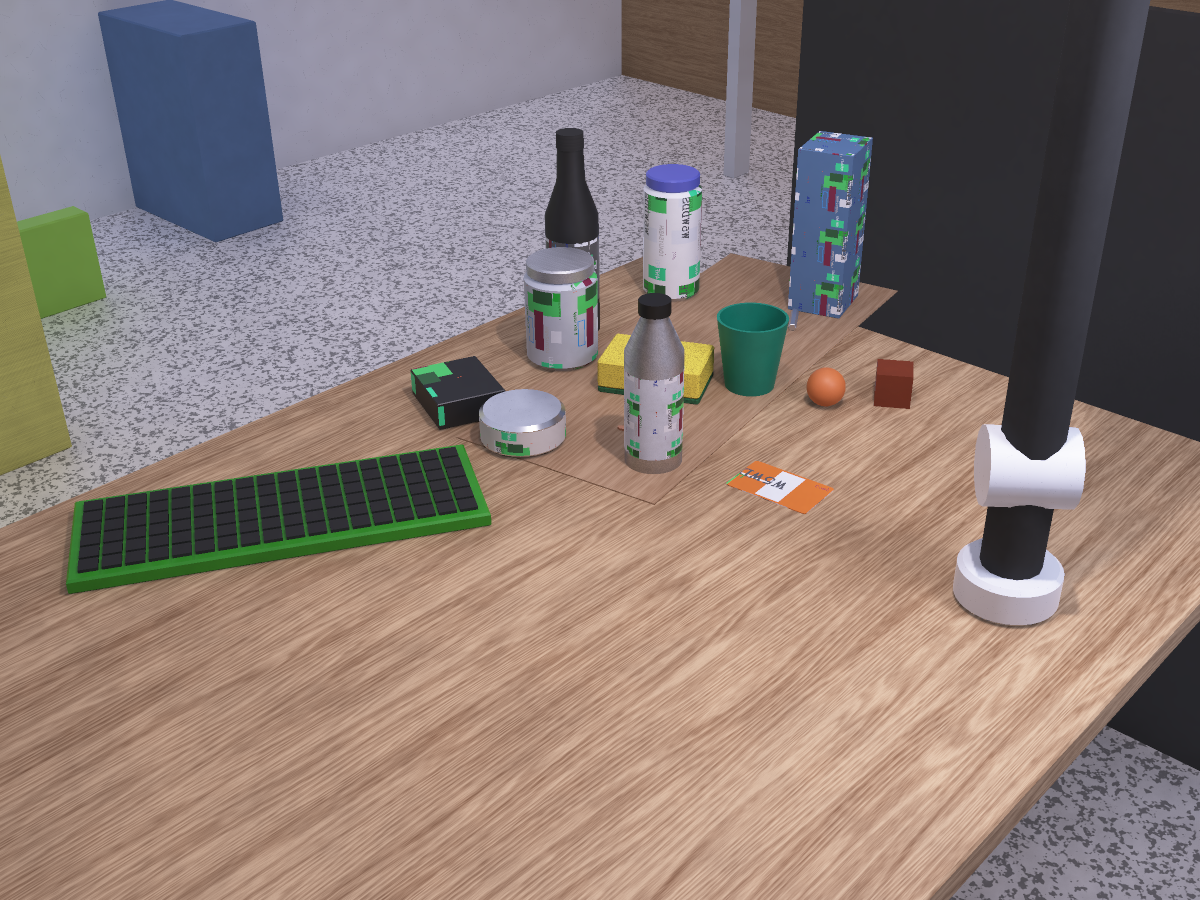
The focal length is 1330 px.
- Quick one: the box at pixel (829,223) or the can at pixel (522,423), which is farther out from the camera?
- The box
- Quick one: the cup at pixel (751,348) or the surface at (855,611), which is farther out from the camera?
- The cup at pixel (751,348)
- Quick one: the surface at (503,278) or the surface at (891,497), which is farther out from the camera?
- The surface at (503,278)
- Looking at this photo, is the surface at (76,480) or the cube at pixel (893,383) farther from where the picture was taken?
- The surface at (76,480)
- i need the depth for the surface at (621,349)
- About 140 cm
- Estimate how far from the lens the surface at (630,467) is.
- About 126 cm
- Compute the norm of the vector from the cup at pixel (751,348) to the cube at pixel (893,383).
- About 15 cm
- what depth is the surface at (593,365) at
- About 145 cm
